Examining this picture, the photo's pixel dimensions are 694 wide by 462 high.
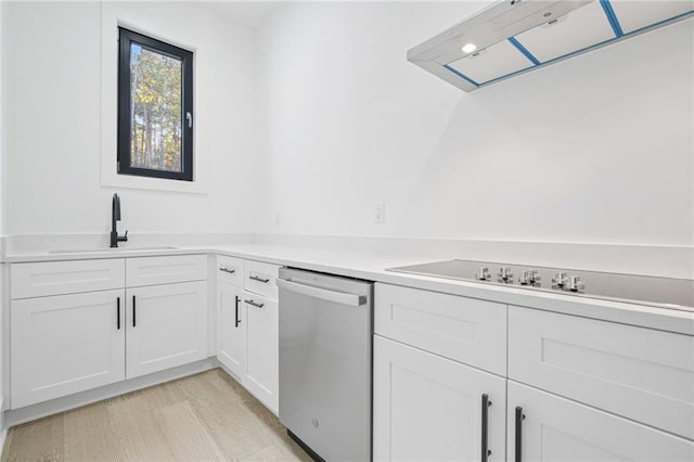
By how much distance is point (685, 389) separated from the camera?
61 cm

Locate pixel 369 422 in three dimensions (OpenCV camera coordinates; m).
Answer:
(0.08, 0.66, 1.16)

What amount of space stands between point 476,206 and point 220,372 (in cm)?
197

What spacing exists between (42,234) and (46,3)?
1.43 meters

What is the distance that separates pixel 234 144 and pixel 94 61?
106 cm

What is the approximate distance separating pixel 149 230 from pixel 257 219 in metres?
0.84

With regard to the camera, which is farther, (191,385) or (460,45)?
(191,385)

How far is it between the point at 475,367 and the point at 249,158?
2.66 meters

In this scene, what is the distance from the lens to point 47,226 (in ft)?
6.85

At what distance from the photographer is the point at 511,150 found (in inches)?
54.1

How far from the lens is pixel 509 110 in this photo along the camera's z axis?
4.51 feet

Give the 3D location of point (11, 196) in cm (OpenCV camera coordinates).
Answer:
(-195, -20, 196)

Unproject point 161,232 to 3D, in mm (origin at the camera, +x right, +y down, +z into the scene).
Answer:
(-1396, 12, 2531)

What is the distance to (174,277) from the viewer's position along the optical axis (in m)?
2.13

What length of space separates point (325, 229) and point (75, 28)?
2.08m

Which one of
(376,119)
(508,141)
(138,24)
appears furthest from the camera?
(138,24)

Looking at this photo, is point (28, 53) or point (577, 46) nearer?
point (577, 46)

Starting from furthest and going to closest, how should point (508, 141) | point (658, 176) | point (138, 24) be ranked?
point (138, 24) → point (508, 141) → point (658, 176)

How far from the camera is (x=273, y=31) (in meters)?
2.79

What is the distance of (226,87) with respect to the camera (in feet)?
9.51

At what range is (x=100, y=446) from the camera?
5.05 feet

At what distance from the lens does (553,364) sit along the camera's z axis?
2.50 feet

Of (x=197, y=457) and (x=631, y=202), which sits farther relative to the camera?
(x=197, y=457)
